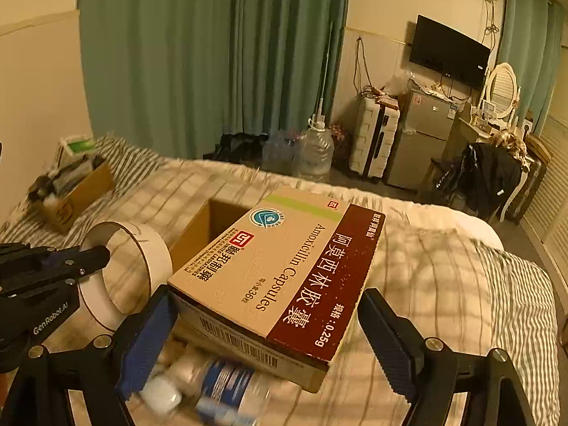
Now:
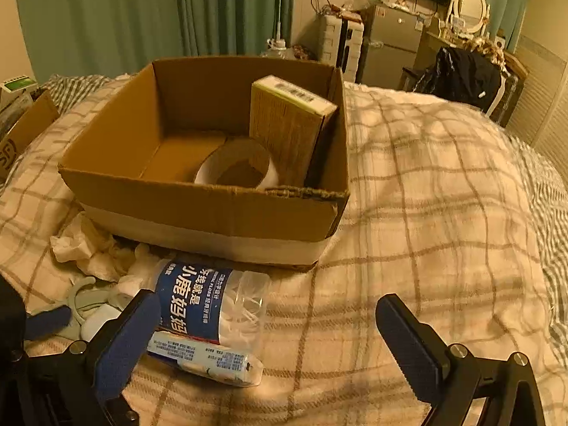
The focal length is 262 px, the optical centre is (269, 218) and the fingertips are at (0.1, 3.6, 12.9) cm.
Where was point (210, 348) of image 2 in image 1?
[235, 412]
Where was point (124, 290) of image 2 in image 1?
[179, 374]
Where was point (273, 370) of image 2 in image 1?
out of view
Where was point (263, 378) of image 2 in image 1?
out of view
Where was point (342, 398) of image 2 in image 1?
out of view
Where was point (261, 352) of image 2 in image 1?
[261, 420]
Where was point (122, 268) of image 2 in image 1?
[174, 356]
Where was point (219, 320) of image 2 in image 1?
[241, 401]
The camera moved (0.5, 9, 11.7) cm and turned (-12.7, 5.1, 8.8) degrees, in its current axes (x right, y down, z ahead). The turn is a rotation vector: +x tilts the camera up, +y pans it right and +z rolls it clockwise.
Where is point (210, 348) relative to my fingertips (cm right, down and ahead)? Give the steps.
In image 1: (235, 412)
Lens distortion: too large to triangulate
Depth by eye ≈ 14.7 cm
Right of the camera ≈ -3.7 cm
Down from the camera ≈ 8.1 cm
Offset = (right, down, depth) - fingertips = (-3.7, 8.1, 14.7) - (0.1, 3.6, 12.9) = (-3.8, 4.5, 1.8) cm
Between the fingers? no
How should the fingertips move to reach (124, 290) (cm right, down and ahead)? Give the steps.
In image 1: (179, 374)
Lens distortion: too large to triangulate
Depth by eye ≈ 17.9 cm
Right of the camera ≈ -11.5 cm
Down from the camera ≈ 5.7 cm
Offset = (right, down, depth) - fingertips = (-11.5, 5.7, 17.9) - (0.1, 3.6, 12.9) = (-11.6, 2.1, 5.0) cm
Between the fingers? no
